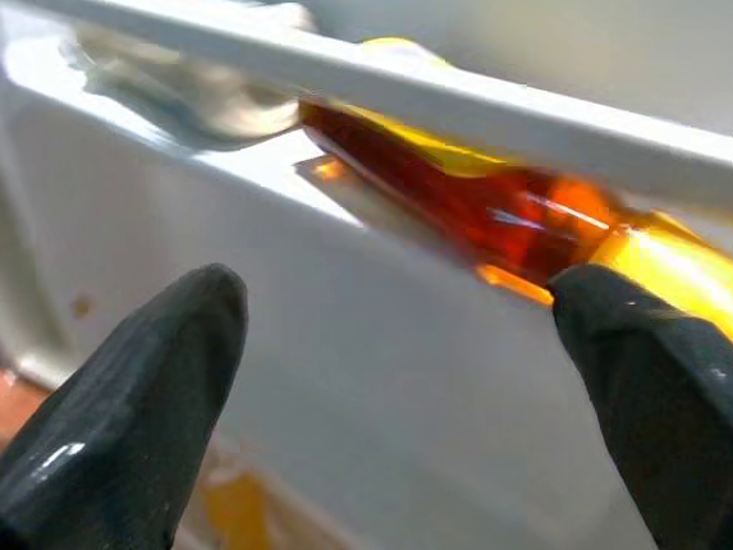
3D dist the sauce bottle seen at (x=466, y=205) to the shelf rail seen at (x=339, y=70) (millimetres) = 51
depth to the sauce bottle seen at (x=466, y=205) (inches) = 5.8
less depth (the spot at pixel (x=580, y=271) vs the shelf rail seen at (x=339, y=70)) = spot at pixel (x=580, y=271)
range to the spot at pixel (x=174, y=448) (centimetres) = 7.2
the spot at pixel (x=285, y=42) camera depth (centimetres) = 14.7
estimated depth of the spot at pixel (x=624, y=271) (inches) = 4.8
